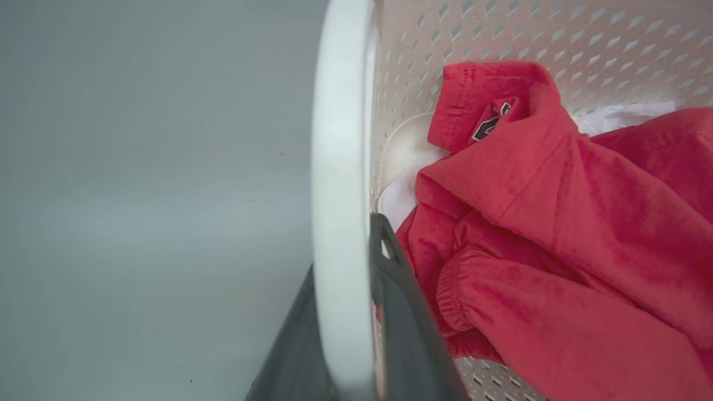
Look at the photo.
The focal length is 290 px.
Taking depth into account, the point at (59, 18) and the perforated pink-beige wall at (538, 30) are 0.55 meters apart.
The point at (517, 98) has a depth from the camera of 0.16 meters.
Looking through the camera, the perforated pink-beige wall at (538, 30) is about 0.16 meters away.
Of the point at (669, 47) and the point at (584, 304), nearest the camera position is the point at (584, 304).
